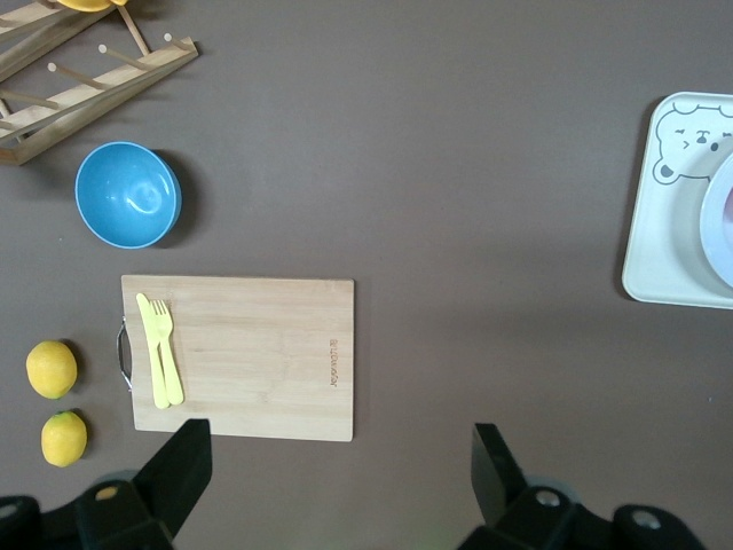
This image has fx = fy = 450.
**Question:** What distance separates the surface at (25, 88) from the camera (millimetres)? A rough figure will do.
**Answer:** 598mm

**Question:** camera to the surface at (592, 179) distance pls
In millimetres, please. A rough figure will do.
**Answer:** 576mm

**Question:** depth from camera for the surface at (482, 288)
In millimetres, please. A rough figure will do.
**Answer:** 610mm

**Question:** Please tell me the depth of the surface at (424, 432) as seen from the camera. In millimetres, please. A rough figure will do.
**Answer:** 651mm

